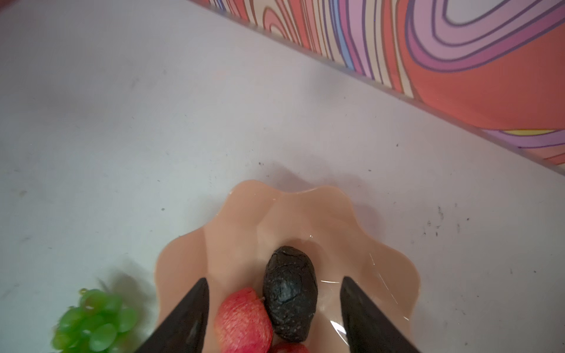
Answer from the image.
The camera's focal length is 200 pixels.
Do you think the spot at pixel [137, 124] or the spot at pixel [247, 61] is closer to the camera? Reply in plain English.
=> The spot at pixel [137, 124] is in front.
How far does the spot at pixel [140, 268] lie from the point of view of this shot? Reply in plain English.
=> It's roughly 23.9 cm from the lens.
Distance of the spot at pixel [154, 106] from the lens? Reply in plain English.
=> Close to 31.9 cm.
